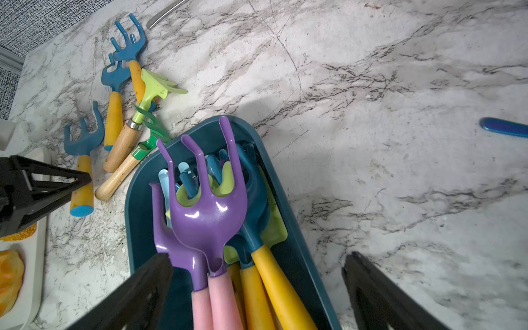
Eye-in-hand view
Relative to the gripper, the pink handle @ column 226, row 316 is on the left.
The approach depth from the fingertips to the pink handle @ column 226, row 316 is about 1.2 cm.
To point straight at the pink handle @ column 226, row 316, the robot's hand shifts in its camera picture down.
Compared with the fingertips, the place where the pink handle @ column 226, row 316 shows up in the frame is lower.
